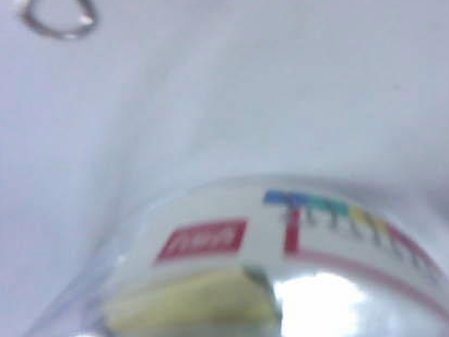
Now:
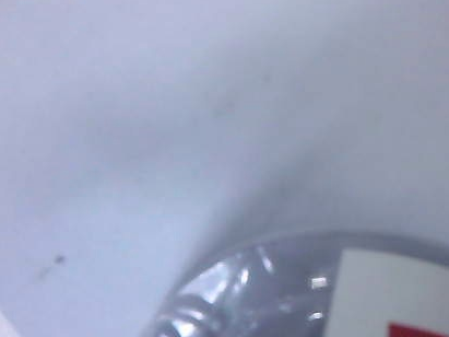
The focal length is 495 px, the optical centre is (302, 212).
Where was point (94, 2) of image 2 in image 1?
out of view
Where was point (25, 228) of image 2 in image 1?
out of view
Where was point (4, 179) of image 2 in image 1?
out of view
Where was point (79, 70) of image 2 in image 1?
out of view
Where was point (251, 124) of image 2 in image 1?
out of view
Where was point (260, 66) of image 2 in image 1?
out of view
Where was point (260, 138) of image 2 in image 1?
out of view
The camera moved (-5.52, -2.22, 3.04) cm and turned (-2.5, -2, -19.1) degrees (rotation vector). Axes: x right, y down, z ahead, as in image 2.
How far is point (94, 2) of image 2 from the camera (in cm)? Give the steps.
In image 1: out of view, so can't triangulate
Depth: about 8.1 cm
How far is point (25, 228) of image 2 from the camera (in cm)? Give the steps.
In image 1: out of view, so can't triangulate
Depth: about 10.1 cm
